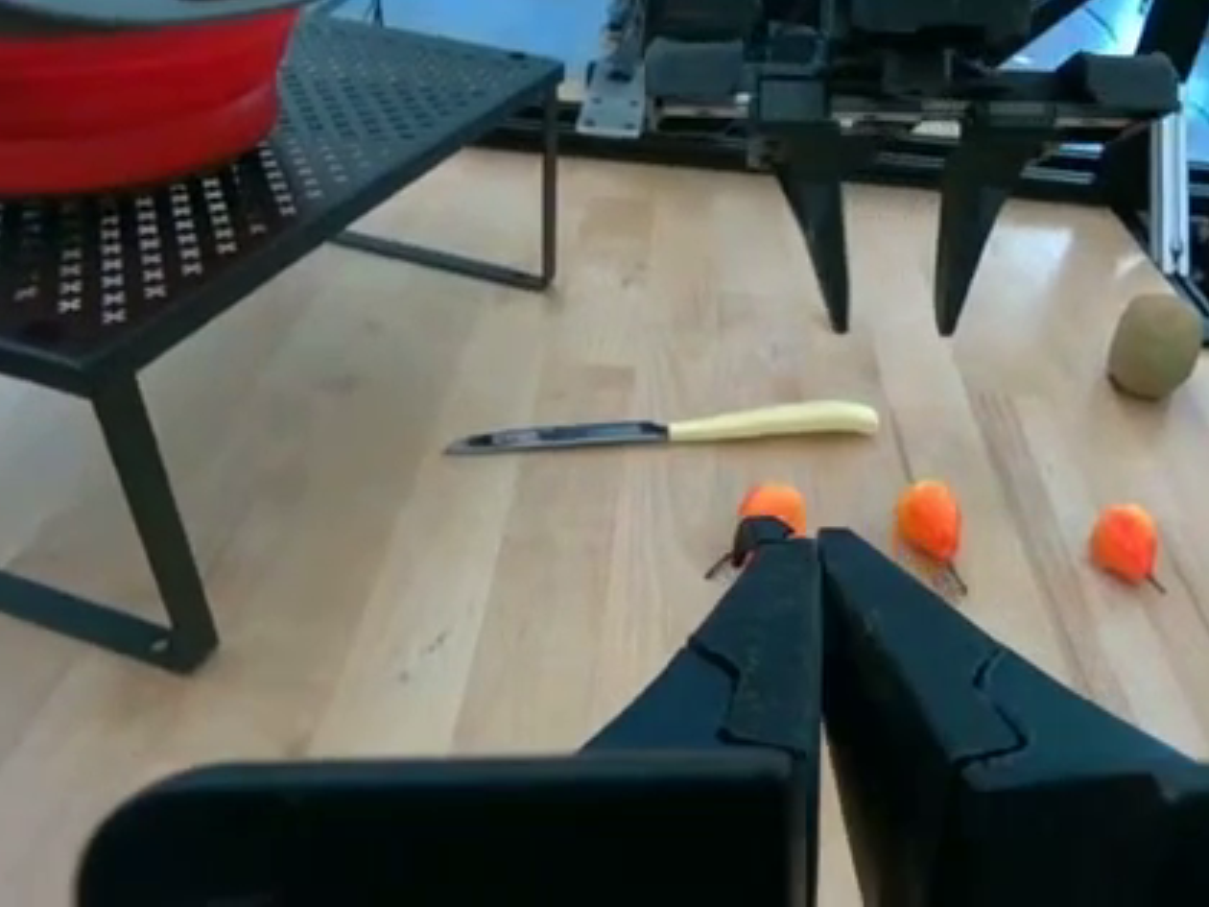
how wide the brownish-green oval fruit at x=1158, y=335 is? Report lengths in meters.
0.047
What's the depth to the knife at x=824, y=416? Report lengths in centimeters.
48.2
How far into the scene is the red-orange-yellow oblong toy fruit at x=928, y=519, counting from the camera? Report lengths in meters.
0.415
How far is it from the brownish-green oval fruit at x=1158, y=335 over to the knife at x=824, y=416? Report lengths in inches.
8.2
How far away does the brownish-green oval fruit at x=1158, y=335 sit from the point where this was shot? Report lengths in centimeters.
53.1
